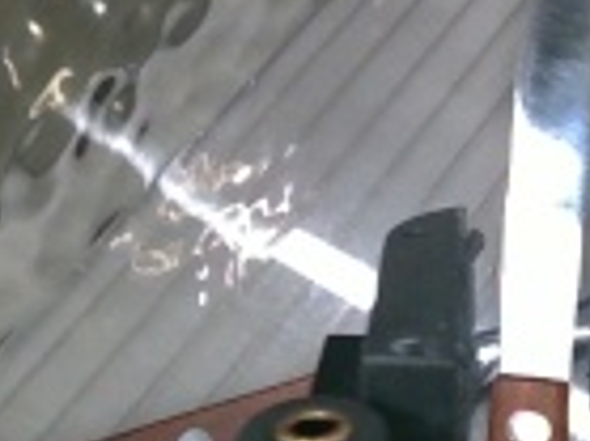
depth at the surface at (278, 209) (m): 0.191
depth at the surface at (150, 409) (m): 0.176
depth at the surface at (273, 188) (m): 0.193
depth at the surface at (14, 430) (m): 0.178
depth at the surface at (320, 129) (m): 0.198
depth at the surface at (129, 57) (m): 0.167
